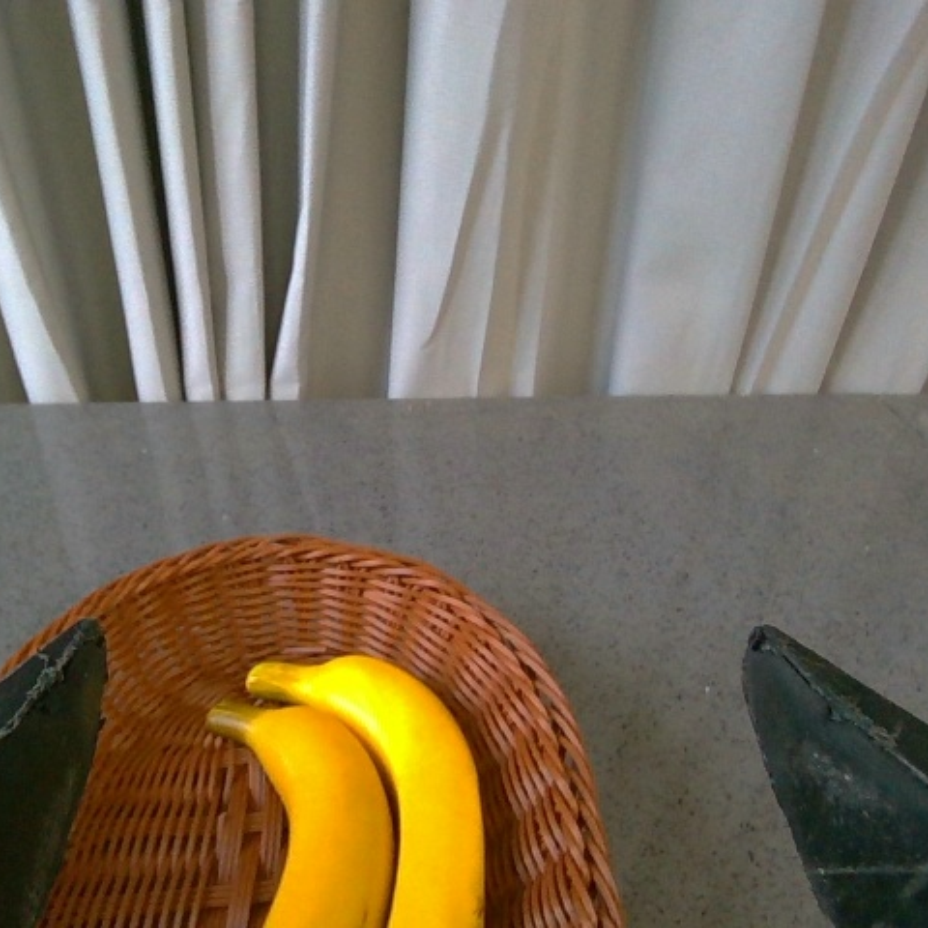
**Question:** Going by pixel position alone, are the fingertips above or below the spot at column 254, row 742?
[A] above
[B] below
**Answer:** [A]

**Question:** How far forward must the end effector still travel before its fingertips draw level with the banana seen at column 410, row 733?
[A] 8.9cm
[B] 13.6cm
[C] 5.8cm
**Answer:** [B]

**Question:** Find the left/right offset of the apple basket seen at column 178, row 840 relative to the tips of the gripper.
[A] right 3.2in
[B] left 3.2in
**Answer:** [B]

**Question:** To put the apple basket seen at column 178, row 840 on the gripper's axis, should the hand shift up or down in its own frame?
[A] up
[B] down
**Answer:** [B]

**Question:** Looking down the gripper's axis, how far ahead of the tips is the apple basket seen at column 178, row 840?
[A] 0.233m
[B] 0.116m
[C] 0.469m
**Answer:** [B]

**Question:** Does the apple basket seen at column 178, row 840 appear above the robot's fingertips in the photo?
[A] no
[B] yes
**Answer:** [A]

